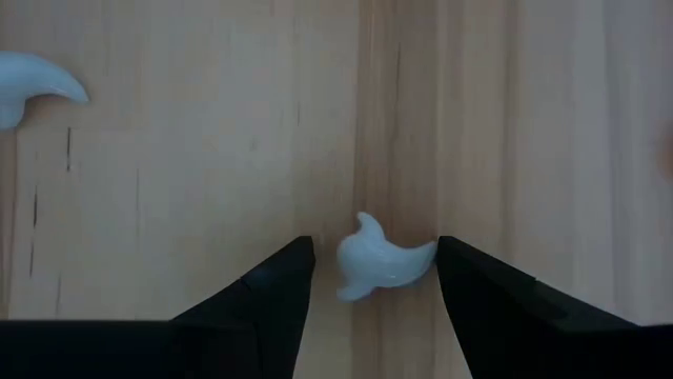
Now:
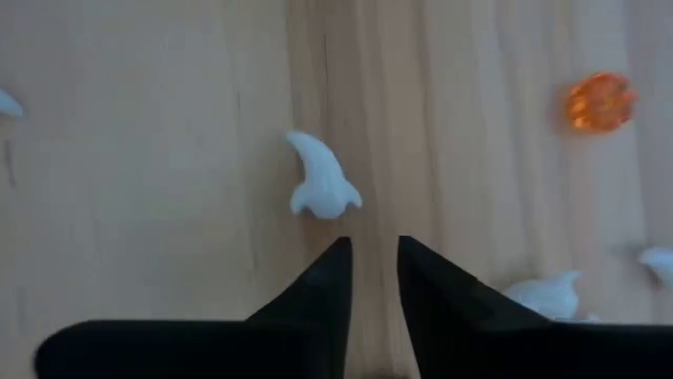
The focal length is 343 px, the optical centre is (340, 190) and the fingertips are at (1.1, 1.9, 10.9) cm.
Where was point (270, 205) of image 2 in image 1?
[320, 222]
